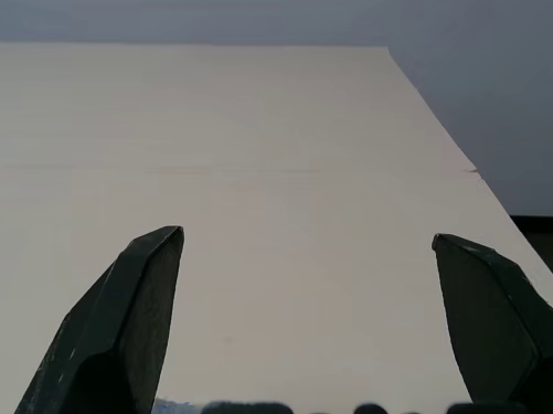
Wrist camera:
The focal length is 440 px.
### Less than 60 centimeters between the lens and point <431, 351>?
yes

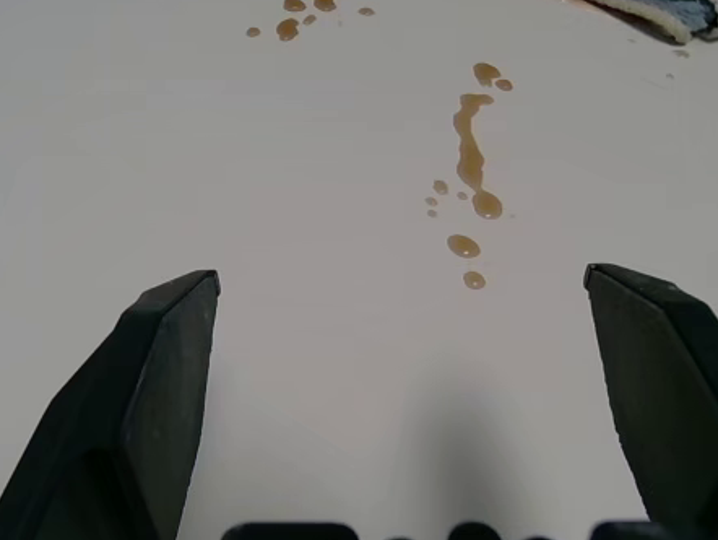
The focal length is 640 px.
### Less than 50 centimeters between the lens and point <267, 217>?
yes

